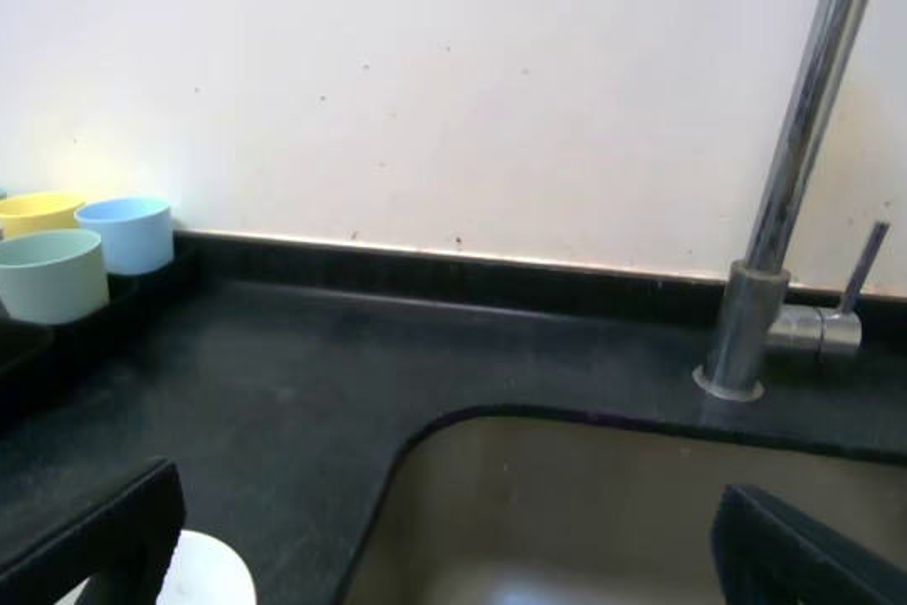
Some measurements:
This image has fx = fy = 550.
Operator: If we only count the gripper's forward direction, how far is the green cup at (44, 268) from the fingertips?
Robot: The green cup at (44, 268): 27.5 cm.
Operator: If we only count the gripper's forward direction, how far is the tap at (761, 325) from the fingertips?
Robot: The tap at (761, 325): 26.1 cm.
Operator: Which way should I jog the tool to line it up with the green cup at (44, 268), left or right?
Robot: I'd say left.
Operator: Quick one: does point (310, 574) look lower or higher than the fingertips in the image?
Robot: In the image, point (310, 574) appears lower than the fingertips.
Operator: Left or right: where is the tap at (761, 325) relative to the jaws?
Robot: Right, that's it.
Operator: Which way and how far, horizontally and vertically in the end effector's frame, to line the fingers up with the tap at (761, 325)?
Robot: To center the tap at (761, 325) on the tool axis, the gripper moves 21.4 cm right and 11.8 cm down.
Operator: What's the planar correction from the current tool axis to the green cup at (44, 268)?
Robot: Move the gripper 29.1 cm left and 8.5 cm down.
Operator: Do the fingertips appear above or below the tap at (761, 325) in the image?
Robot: In the image, the fingertips are below the tap at (761, 325).
